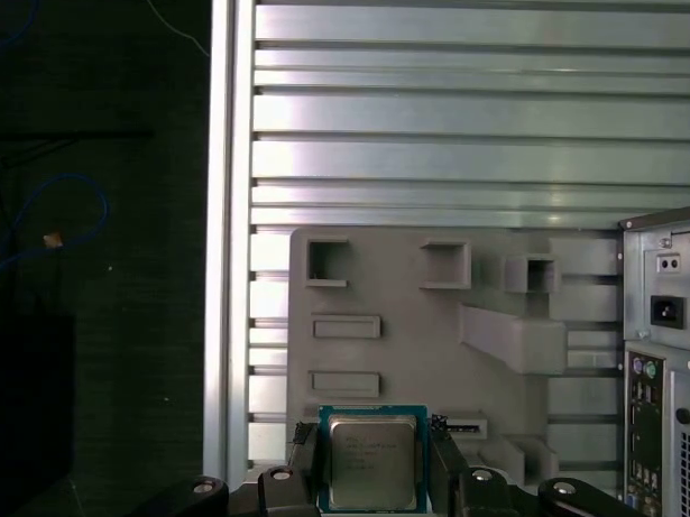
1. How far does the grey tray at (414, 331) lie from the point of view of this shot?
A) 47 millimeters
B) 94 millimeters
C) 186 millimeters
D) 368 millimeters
D)
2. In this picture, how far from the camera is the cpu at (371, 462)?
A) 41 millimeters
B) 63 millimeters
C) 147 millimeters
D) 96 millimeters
C)
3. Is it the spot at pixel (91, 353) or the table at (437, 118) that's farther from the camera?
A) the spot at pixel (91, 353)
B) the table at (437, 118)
A)
